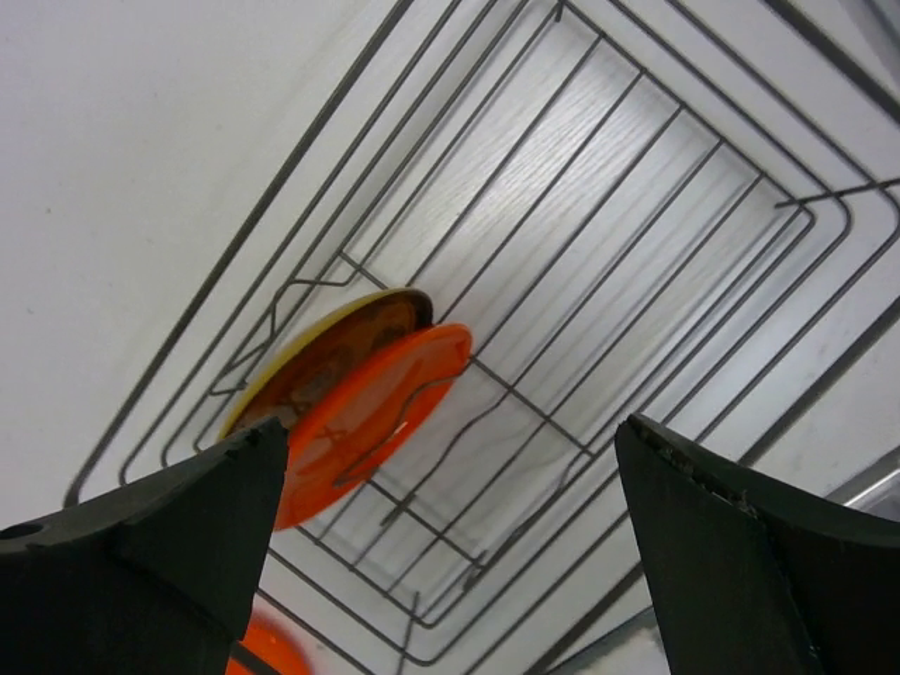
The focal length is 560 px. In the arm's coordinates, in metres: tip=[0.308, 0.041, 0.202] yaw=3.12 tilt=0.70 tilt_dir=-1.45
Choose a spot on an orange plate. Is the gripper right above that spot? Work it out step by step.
Orange plate: pixel (373, 411)
Spot straight below the gripper: (491, 326)
Gap right in the picture ≈ -0.053 m
Gap up in the picture ≈ -0.029 m
Picture right, in the arm's axes = (cos(yaw), sin(yaw)) = (cos(3.12), sin(3.12)) = (-1.000, 0.022)
Picture up, in the arm's axes = (-sin(yaw), cos(yaw)) = (-0.022, -1.000)
Move = gap right × picture right + gap up × picture up = -0.053 × (-1.000, 0.022) + (-0.029) × (-0.022, -1.000) = (0.054, 0.028) m
Target = tip + move = (0.308, 0.041) + (0.054, 0.028) = (0.362, 0.069) m
Distance to move = √(0.054² + 0.028²) = 0.061 m
Lined up (within 0.02 m)? 0.061 ≥ 0.02, so no
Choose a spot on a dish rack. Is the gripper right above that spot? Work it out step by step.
Dish rack: pixel (639, 190)
Spot straight below the gripper: (491, 326)
Gap right in the picture ≈ 0.090 m
Gap up in the picture ≈ 0.085 m
Picture right, in the arm's axes = (cos(yaw), sin(yaw)) = (cos(3.12), sin(3.12)) = (-1.000, 0.022)
Picture up, in the arm's axes = (-sin(yaw), cos(yaw)) = (-0.022, -1.000)
Move = gap right × picture right + gap up × picture up = 0.090 × (-1.000, 0.022) + 0.085 × (-0.022, -1.000) = (-0.092, -0.083) m
Target = tip + move = (0.308, 0.041) + (-0.092, -0.083) = (0.216, -0.042) m
Distance to move = √((-0.092)² + (-0.083)²) = 0.124 m
Lined up (within 0.02 m)? 0.124 ≥ 0.02, so no
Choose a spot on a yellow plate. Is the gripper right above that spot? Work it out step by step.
Yellow plate: pixel (335, 345)
Spot straight below the gripper: (491, 326)
Gap right in the picture ≈ -0.067 m
Gap up in the picture ≈ 0.006 m (measured parallel to the ground, though from here the point appears below the landing spot)
Picture right, in the arm's axes = (cos(yaw), sin(yaw)) = (cos(3.12), sin(3.12)) = (-1.000, 0.022)
Picture up, in the arm's axes = (-sin(yaw), cos(yaw)) = (-0.022, -1.000)
Move = gap right × picture right + gap up × picture up = -0.067 × (-1.000, 0.022) + 0.006 × (-0.022, -1.000) = (0.067, -0.007) m
Target = tip + move = (0.308, 0.041) + (0.067, -0.007) = (0.375, 0.034) m
Distance to move = √(0.067² + (-0.007)²) = 0.067 m
Lined up (within 0.02 m)? 0.067 ≥ 0.02, so no
